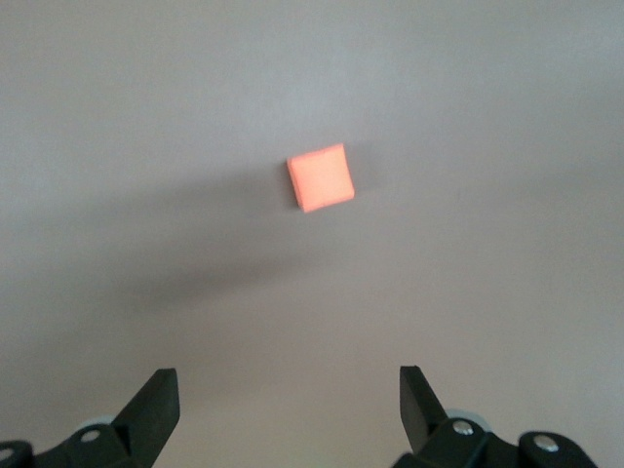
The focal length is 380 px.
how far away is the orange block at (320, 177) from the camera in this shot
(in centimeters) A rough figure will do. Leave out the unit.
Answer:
43
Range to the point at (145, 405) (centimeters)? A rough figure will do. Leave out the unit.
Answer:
12
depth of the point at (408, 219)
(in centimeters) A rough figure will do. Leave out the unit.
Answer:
51
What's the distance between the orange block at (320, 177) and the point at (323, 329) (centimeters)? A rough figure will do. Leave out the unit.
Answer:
22
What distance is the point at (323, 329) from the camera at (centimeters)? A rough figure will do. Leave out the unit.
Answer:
53
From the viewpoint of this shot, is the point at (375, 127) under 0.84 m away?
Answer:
yes
